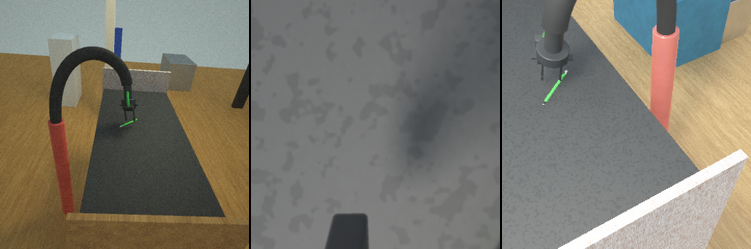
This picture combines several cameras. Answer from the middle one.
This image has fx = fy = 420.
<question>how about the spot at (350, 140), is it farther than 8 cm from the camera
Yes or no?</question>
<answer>Yes</answer>
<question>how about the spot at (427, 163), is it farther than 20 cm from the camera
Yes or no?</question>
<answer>No</answer>
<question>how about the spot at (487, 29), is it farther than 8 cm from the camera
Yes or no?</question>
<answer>Yes</answer>
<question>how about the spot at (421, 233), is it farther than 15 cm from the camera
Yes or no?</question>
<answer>No</answer>
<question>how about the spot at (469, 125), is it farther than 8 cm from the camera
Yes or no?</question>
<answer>Yes</answer>
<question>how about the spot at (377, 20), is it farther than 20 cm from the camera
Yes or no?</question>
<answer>No</answer>
